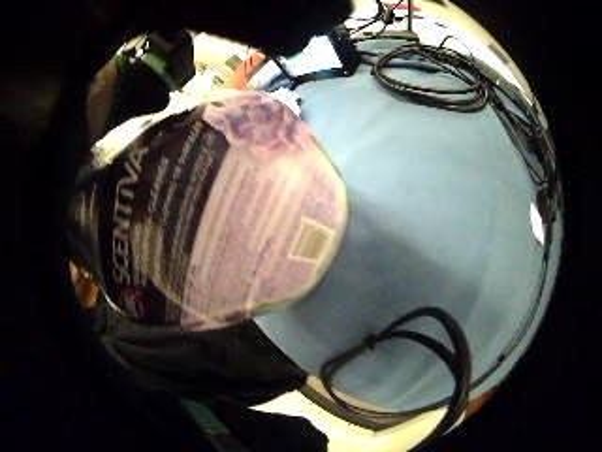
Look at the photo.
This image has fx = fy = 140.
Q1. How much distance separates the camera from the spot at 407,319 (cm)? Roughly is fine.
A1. The depth is 8 centimeters.

